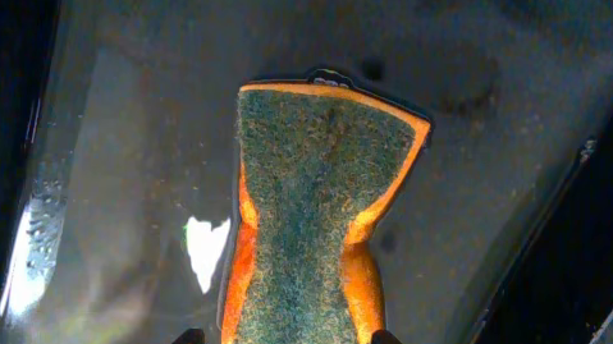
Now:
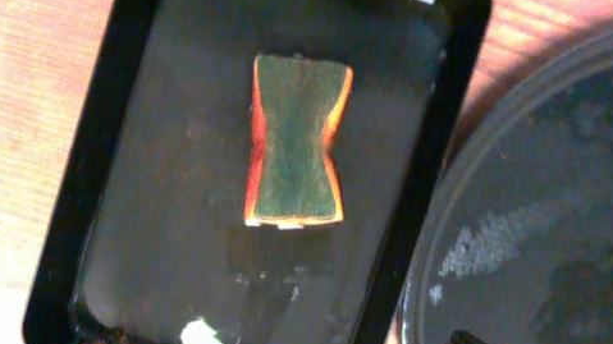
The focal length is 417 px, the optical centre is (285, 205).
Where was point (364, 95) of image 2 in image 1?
[443, 149]
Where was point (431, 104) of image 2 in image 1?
[572, 177]
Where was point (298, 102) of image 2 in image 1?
[312, 189]
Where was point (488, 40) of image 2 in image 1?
out of view
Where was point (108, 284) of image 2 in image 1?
out of view
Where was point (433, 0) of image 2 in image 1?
out of view
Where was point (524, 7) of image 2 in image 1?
out of view
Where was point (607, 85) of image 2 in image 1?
out of view
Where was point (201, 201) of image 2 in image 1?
[157, 294]
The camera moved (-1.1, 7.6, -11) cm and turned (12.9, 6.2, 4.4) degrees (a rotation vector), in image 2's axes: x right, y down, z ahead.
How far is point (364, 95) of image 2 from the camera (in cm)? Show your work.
Match in image 1: (443, 149)
Lens distortion: small
With the camera's turn undone = (443, 149) rotated by (-12.9, -6.2, -4.4) degrees = (391, 234)
Shift in y = 234 - 95 = 139 px
Pixels from centre = 234 - 205 = 29 px
Depth = (focal length * move down - pixels from centre * move ahead) / shift = (417 * 7.6 - 29 * (-11)) / 139 = (3169.2 - (-319)) / 139 = 3488.2 / 139 = 25.1 cm
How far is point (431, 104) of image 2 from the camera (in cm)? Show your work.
Match in image 1: (572, 177)
Lens distortion: small
With the camera's turn undone = (572, 177) rotated by (-12.9, -6.2, -4.4) degrees = (512, 251)
Shift in y = 251 - 104 = 147 px
Pixels from centre = 251 - 205 = 46 px
Depth = (focal length * move down - pixels from centre * move ahead) / shift = (417 * 7.6 - 46 * (-11)) / 147 = (3169.2 - (-506)) / 147 = 3675.2 / 147 = 25.0 cm
